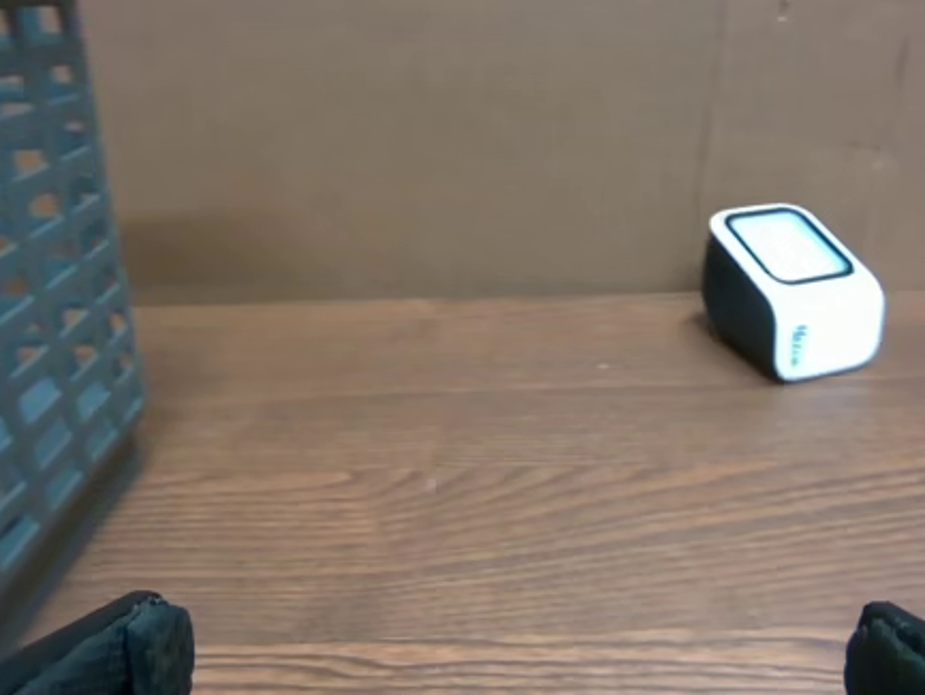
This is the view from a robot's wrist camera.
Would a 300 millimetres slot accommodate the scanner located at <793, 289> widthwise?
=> yes
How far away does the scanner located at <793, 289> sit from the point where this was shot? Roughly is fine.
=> 464 millimetres
